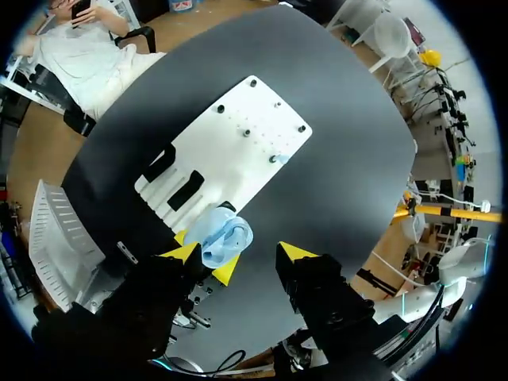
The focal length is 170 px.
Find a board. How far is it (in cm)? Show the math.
Location: (231, 147)
Edge pixels: (188, 125), (256, 193)
Size in pixels = √((256 − 188)² + (193 − 125)²) = 96 px
True size ≈ 15.8 cm
Depth = focal length × true size / size in pixels = 170 × 15.8 / 96 = 28.0 cm
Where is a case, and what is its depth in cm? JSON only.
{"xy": [222, 236], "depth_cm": 12.5}
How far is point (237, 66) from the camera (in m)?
0.274
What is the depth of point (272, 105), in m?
0.275
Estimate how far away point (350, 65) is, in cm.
31.7
